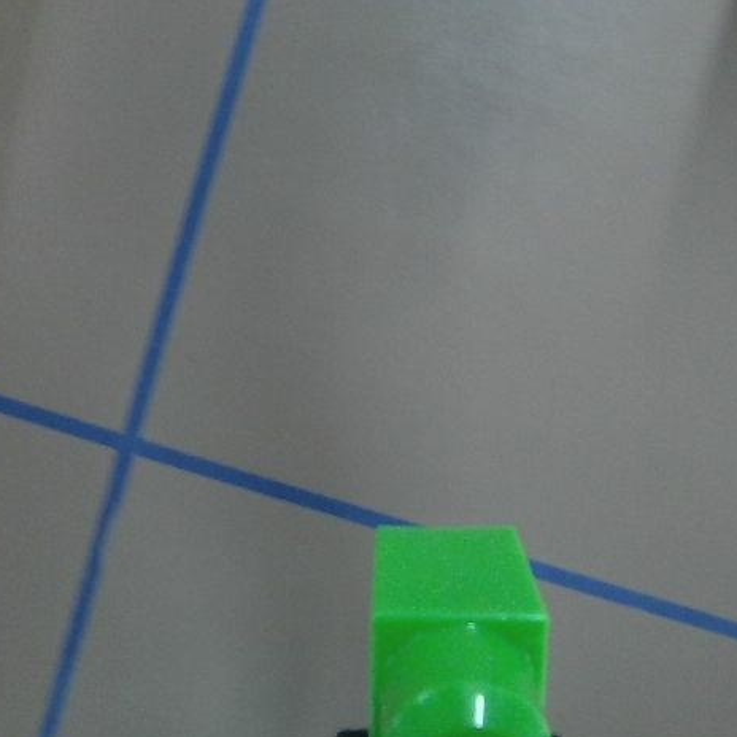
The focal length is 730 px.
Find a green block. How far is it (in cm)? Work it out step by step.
Location: (459, 620)
Edges: (372, 643), (545, 643)
Span in the image = 545 - 372 = 173 px
True span ≈ 3.9 cm
Depth = focal length * true span / span in the image = 730 * 3.9 / 173 = 16.5 cm
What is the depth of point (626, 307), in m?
0.418
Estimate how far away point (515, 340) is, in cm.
41.8
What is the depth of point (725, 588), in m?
0.428
